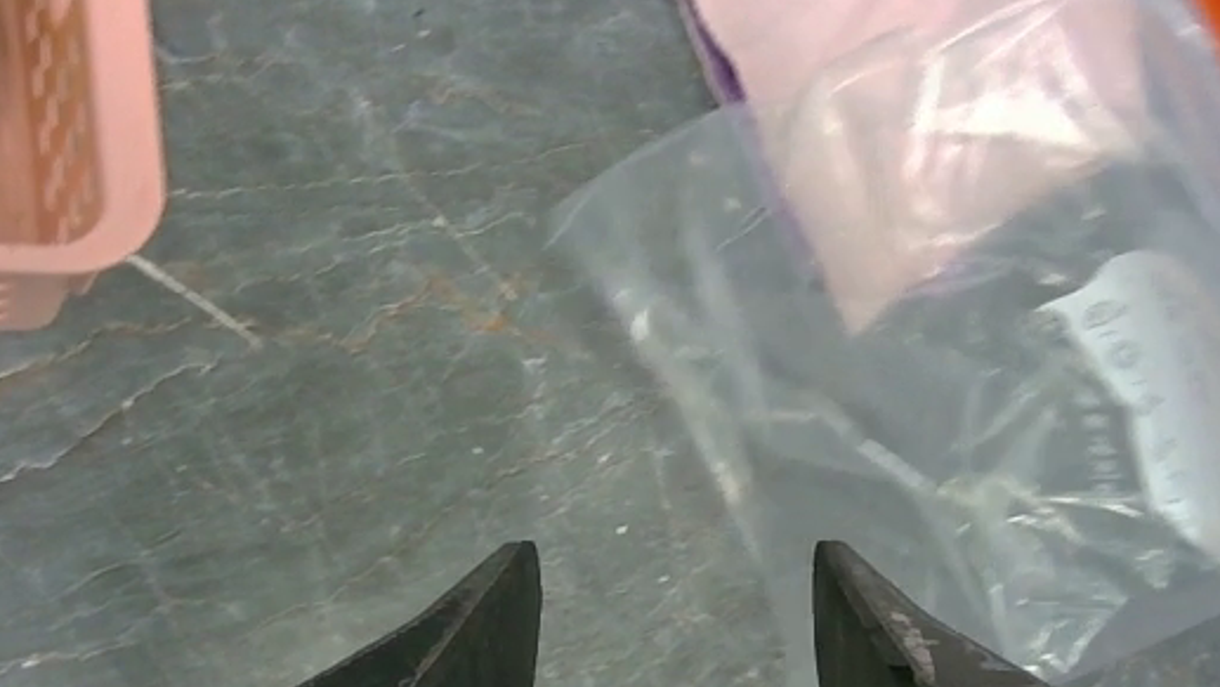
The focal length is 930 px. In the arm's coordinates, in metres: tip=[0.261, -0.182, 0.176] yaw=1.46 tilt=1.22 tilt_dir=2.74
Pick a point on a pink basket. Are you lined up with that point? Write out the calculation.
Pink basket: at (41, 190)
Where the gripper would land if lowered straight down: (344, 610)
Error right in the picture ≈ -0.090 m
Error up in the picture ≈ 0.101 m
Picture right, in the arm's axes = (cos(yaw), sin(yaw)) = (cos(1.46), sin(1.46)) = (0.111, 0.994)
Picture up, in the arm's axes = (-sin(yaw), cos(yaw)) = (-0.994, 0.111)
Move = error right × picture right + error up × picture up = -0.090 × (0.111, 0.994) + 0.101 × (-0.994, 0.111) = (-0.110, -0.078) m
New position = tip + move = (0.261, -0.182) + (-0.110, -0.078) = (0.151, -0.260) m
Distance to move = √((-0.110)² + (-0.078)²) = 0.135 m
Lined up (within 0.02 m)? 0.135 ≥ 0.02, so no
